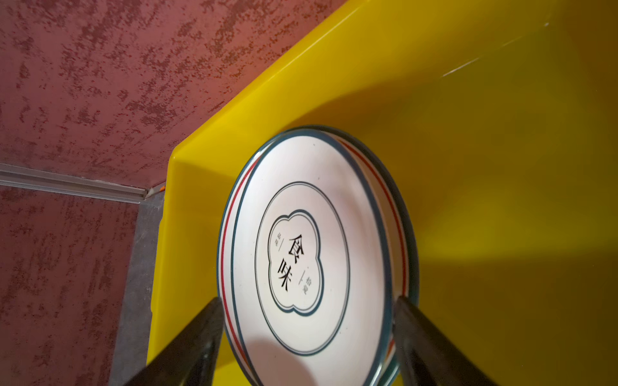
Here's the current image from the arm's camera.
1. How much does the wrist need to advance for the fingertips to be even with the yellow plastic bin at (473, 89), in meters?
around 0.115 m
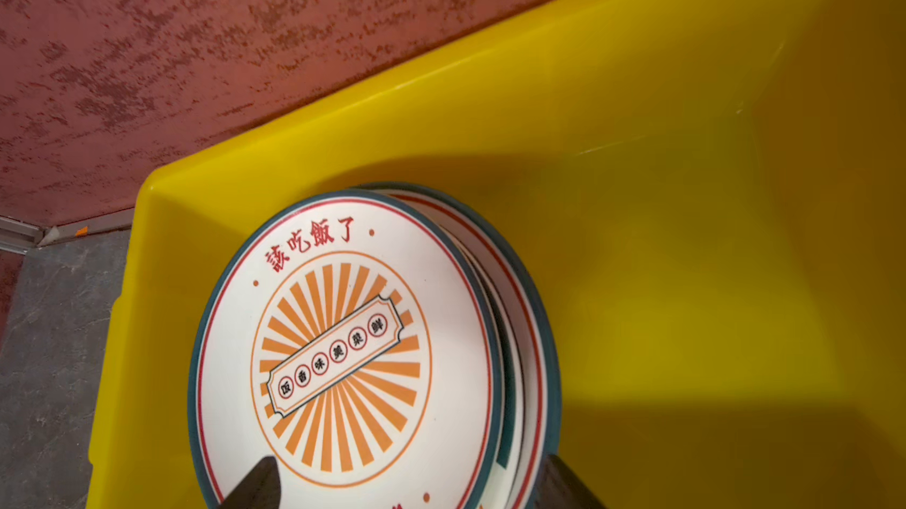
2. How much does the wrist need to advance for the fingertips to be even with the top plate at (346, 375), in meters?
around 0.082 m
